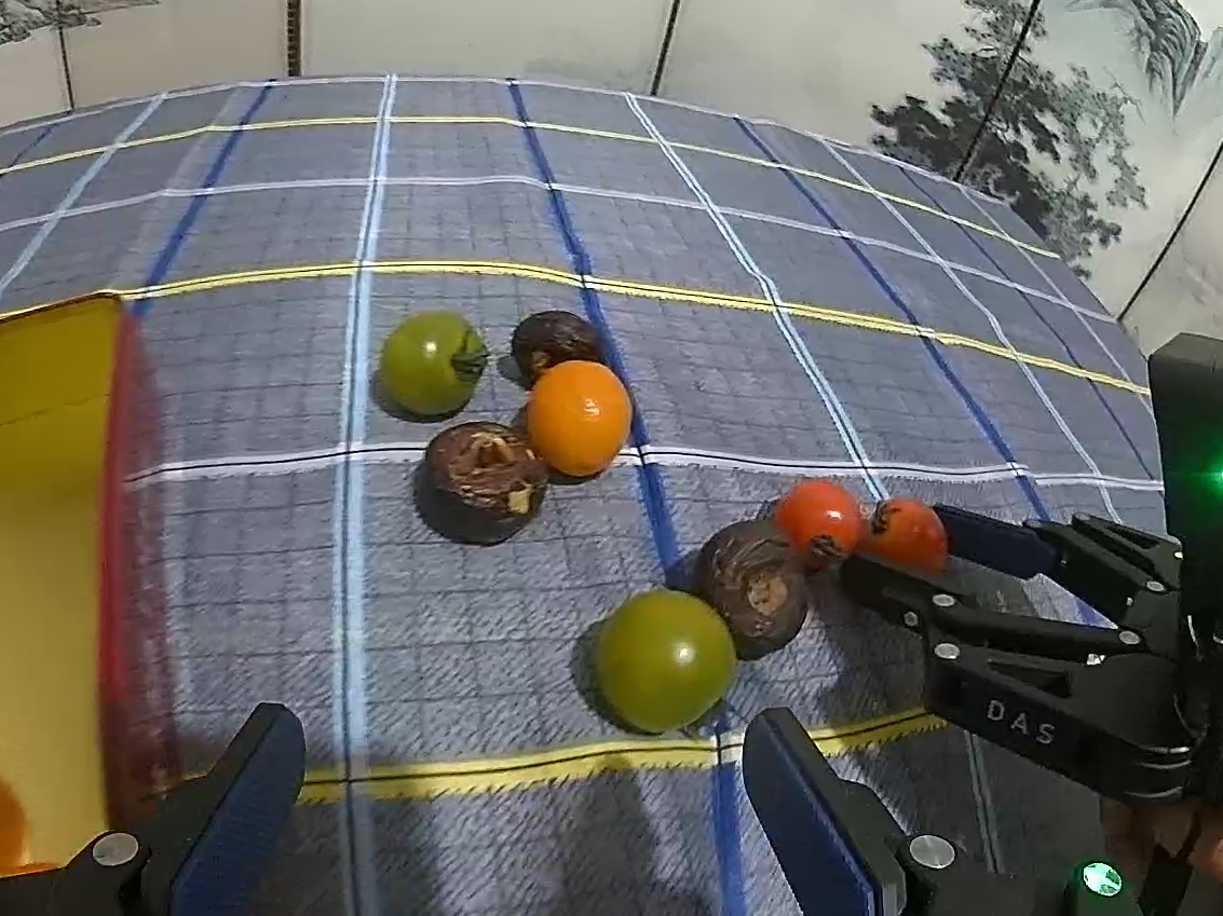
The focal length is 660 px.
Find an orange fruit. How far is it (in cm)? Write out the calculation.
Pixel: (581, 408)
Opposite edges: (541, 378), (616, 453)
Size in pixels = sqrt((616 - 541)**2 + (453 - 378)**2) = 106 px
Actual size ~ 3.4 cm
Distance = focal length * actual size / size in pixels = 660 * 3.4 / 106 = 21.2 cm
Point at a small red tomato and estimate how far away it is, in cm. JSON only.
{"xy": [820, 516], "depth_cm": 20.1}
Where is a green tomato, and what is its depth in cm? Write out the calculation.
Pixel: (665, 652)
Opposite edges: (604, 698), (721, 620)
Size in pixels = sqrt((721 - 604)**2 + (698 - 620)**2) = 141 px
Actual size ~ 3.6 cm
Distance = focal length * actual size / size in pixels = 660 * 3.6 / 141 = 16.9 cm
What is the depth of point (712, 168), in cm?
41.5
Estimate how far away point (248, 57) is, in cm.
67.6
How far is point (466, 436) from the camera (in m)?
0.202
